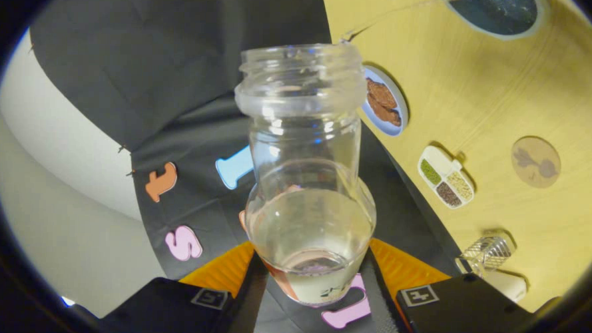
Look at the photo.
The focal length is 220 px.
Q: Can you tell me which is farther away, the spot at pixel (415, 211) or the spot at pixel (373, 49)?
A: The spot at pixel (415, 211).
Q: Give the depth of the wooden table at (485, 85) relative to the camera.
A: 17.7 centimetres.
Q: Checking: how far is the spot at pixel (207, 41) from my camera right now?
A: 67.4 centimetres.
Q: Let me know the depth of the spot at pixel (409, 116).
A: 40.2 centimetres.
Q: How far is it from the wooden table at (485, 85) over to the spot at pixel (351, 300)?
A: 80.9 centimetres.
